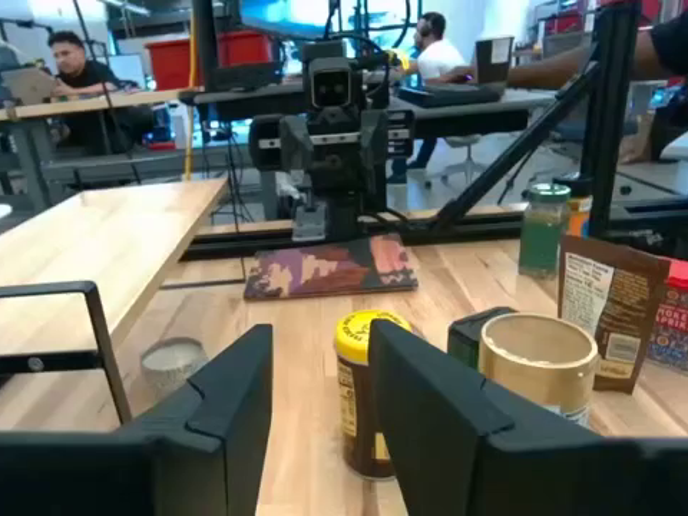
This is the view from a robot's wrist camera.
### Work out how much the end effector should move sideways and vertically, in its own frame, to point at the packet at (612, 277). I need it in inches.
right by 9, down by 3

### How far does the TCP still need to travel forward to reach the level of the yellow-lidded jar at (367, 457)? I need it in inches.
6

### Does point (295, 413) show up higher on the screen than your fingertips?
no

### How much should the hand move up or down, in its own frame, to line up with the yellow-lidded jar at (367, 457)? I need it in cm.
down by 18

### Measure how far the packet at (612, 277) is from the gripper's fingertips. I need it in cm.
33

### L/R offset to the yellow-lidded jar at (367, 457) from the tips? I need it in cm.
right by 5

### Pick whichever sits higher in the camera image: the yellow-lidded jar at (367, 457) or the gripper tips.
the gripper tips

